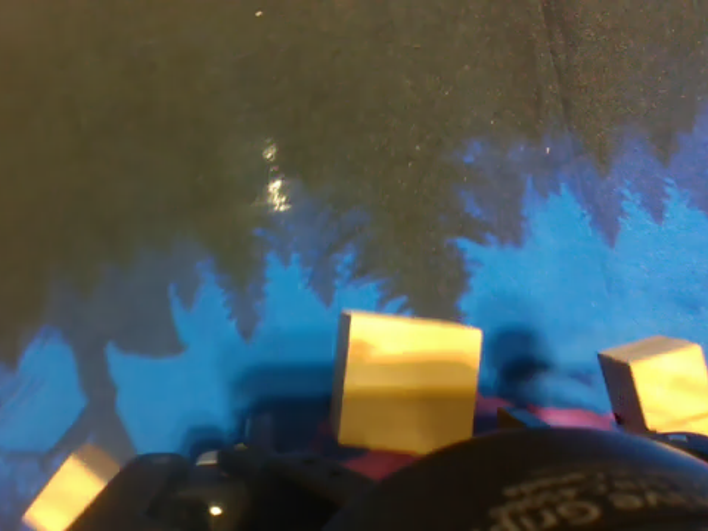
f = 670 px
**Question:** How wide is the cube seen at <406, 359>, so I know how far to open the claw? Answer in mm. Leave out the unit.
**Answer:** 54

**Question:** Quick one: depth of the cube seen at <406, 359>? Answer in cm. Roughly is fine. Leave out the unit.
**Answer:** 26

